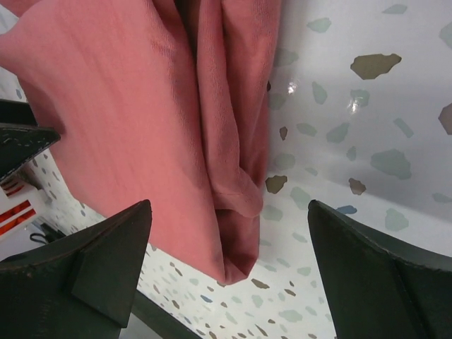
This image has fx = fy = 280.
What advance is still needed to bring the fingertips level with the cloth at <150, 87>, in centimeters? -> 4.8cm
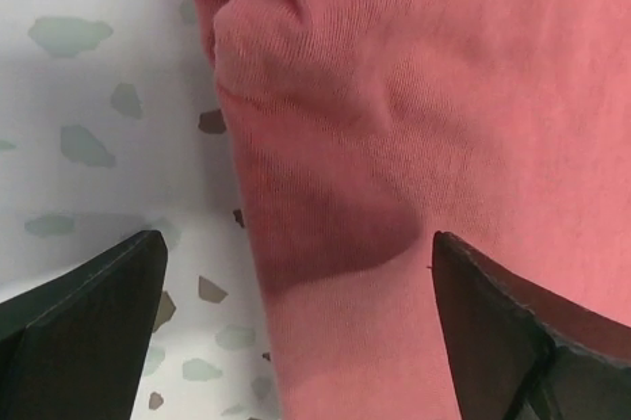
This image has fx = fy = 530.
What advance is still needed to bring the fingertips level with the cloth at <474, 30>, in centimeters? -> 2.0cm
